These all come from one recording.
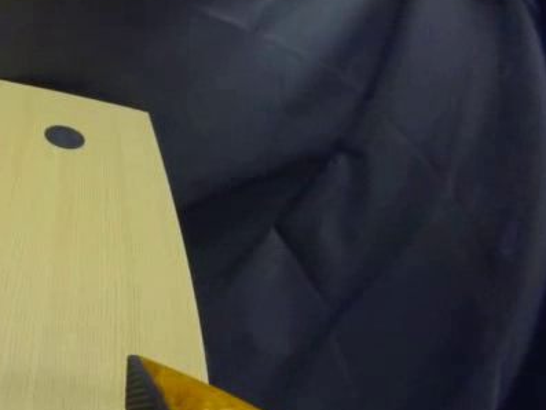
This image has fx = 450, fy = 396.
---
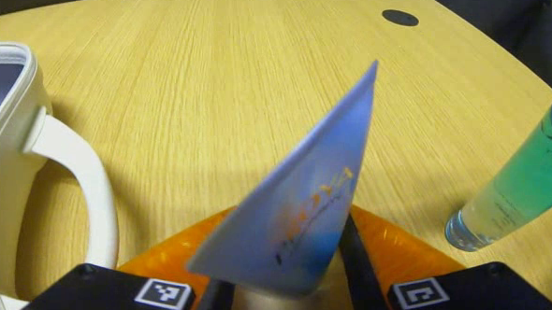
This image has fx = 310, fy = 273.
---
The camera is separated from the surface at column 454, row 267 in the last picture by 8.6 centimeters.
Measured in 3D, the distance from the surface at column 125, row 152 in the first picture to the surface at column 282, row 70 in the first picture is 33.4 centimeters.
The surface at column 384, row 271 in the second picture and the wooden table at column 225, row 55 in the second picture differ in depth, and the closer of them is the surface at column 384, row 271 in the second picture.
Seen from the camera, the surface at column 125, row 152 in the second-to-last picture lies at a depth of 62.0 centimeters.
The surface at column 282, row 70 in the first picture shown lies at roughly 77.4 centimeters from the camera.
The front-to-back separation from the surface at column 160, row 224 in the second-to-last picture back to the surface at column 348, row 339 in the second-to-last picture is 31.6 centimeters.
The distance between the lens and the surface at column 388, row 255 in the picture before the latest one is 80.7 centimeters.
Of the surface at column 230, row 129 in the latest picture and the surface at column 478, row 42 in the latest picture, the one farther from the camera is the surface at column 478, row 42 in the latest picture.
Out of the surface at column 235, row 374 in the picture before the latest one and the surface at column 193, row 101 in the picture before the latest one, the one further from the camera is the surface at column 235, row 374 in the picture before the latest one.
